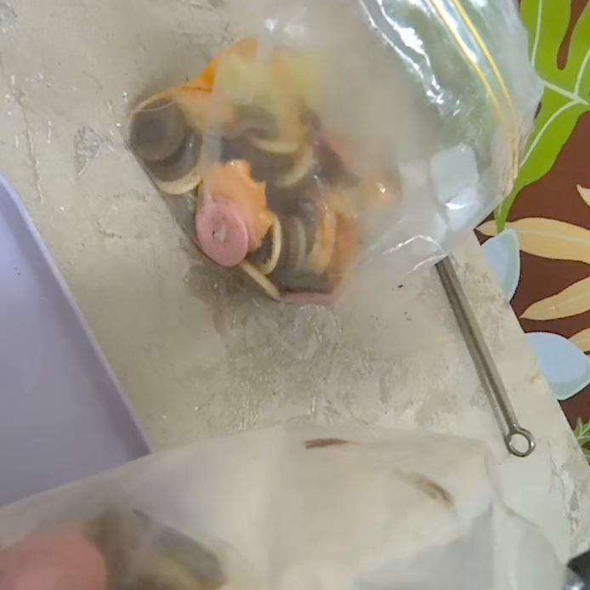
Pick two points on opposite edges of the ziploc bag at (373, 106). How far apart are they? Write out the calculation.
Physical size ≈ 13.4 cm
Edge pixels: (269, 15), (492, 209)
Size in pixels = √((492 - 269)² + (209 - 15)²) = 296 px
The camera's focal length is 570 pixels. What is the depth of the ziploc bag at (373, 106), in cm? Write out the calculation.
Depth = focal length · physical size / size in pixels = 570 · 13.4 / 296 = 25.8 cm
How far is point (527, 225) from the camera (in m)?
0.537
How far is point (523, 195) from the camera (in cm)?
53.0
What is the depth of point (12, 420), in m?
0.220
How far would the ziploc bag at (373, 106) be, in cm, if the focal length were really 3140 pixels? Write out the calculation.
Depth = focal length · physical size / size in pixels = 3140 · 13.4 / 296 = 142.1 cm
